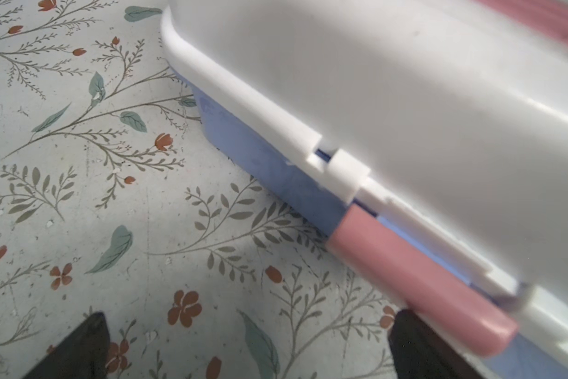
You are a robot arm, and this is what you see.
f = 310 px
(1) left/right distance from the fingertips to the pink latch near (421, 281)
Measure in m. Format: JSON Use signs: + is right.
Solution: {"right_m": 0.048}
